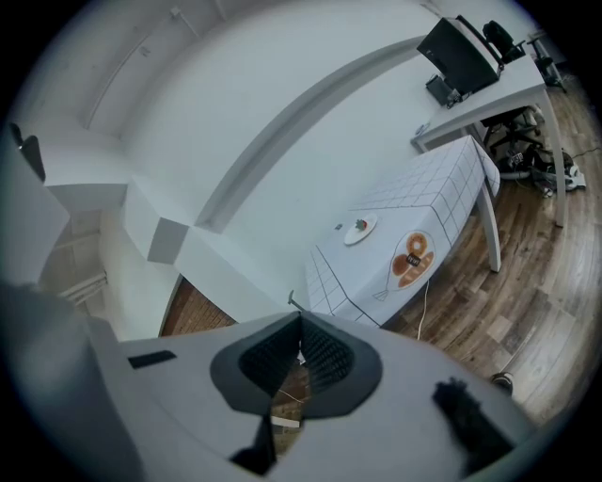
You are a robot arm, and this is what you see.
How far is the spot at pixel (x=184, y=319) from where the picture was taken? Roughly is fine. Along the camera's viewing axis, the spot at pixel (x=184, y=319) is 1124 mm out.
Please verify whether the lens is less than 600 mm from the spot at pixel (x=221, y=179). No.
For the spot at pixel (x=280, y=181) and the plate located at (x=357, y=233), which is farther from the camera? Of the spot at pixel (x=280, y=181) and the plate located at (x=357, y=233), the more remote from the camera is the spot at pixel (x=280, y=181).
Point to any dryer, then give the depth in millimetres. I'd need a view that shows the dryer, and this one doesn't.
